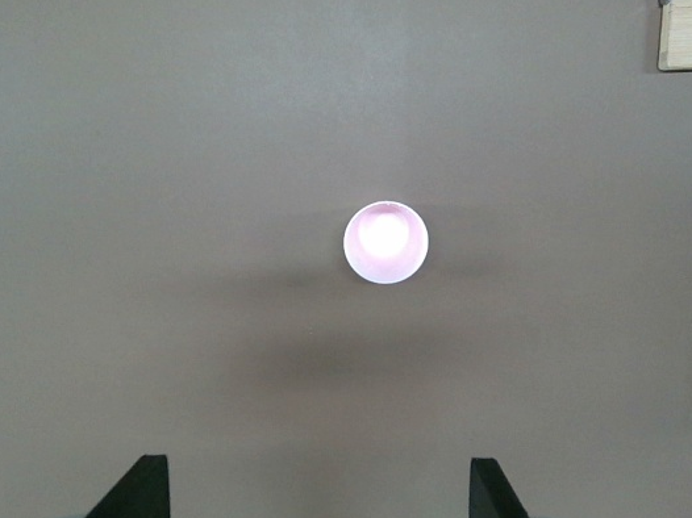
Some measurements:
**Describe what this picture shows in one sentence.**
A pale pinkish-white round object that looks like a small cup sits on a plain grey surface, with two dark gripper fingers at the bottom edge and the corner of a light-coloured object at the top right.

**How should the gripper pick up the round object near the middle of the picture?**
Centre the open fingers around it and close them gently on its opposite sides so it doesn't tip or get squashed.

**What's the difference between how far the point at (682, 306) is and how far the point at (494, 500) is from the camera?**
About 43.4 centimetres.

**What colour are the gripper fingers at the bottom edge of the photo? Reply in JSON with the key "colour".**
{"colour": "black"}

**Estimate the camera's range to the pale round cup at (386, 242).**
About 51.6 centimetres.

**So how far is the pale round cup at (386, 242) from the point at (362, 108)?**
About 13.8 centimetres.

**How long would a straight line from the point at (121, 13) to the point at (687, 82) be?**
About 56.9 centimetres.

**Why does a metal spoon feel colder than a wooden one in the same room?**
Metal conducts heat away from your hand faster than wood does, so it feels colder even at the same temperature.

